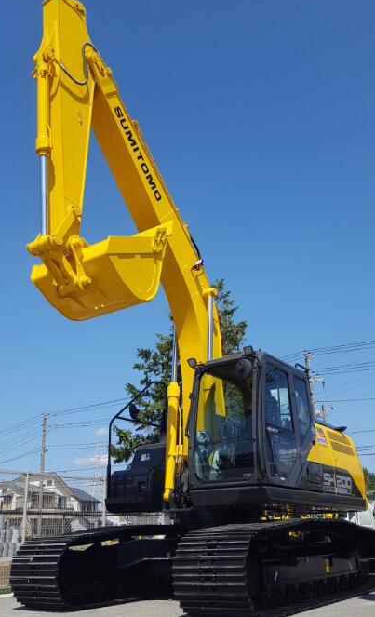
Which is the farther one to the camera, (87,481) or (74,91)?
(87,481)

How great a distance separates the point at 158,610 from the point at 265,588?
1400 millimetres

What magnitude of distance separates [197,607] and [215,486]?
4.09 ft

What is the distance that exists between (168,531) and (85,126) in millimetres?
5495

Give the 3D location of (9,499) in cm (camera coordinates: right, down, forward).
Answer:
(-334, 358, 1214)

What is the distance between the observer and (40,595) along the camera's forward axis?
748 centimetres

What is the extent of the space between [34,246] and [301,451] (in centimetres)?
390

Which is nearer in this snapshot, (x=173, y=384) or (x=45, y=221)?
(x=45, y=221)

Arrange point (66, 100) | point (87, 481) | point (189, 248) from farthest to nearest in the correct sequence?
point (87, 481) > point (189, 248) > point (66, 100)

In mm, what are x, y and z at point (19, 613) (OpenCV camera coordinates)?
(-1922, 3483, 7368)

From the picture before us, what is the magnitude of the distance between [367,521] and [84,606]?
15.3 meters

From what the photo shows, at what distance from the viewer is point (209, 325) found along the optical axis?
353 inches

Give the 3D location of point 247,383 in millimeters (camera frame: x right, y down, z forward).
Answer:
(700, 873, 7494)

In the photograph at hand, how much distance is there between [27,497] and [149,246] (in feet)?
21.3

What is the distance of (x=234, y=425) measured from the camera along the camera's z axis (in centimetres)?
732

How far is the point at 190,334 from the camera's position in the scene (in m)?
8.90

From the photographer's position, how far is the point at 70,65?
762cm

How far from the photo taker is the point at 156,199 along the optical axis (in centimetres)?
886

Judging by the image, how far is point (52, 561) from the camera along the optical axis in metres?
7.46

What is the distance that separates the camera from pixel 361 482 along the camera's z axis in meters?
10.0

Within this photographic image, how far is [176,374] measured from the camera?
29.1 ft

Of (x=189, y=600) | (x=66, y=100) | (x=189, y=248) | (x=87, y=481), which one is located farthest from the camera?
(x=87, y=481)

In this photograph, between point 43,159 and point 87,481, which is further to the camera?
point 87,481
